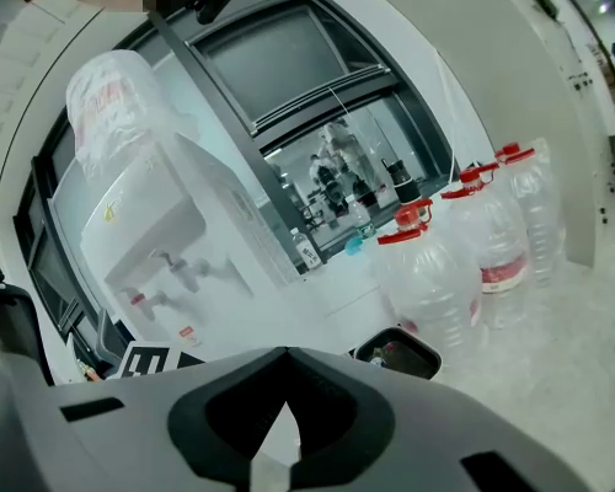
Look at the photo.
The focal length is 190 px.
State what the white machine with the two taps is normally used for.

It is used to dispense drinking water.

What's the range from the camera to the spot at (379, 199)? Use millimetres.

1184 mm

whats closer to the camera the dispenser at pixel (146, 226) or the spot at (278, 121)

The dispenser at pixel (146, 226)

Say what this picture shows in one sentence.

A wide-angle view over a gripper shows a white water dispenser and several clear jugs with red caps beside a window.

Find the distance between the point at pixel (397, 351) and the camera. Use millimetres.

486 mm

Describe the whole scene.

A white water dispenser with a plastic-wrapped top stands on the left, in front of dark-framed windows. Three large clear plastic jugs with red caps and handles stand on the right, with smaller bottles near the window. Dark gripper parts fill the bottom of the wide-angle view.

